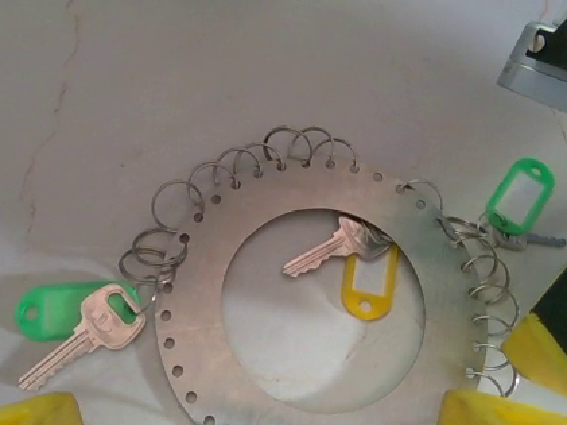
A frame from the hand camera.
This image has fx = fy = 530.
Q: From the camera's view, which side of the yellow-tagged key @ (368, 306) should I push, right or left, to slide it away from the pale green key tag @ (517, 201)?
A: Right
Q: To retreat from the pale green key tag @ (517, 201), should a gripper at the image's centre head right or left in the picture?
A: Left
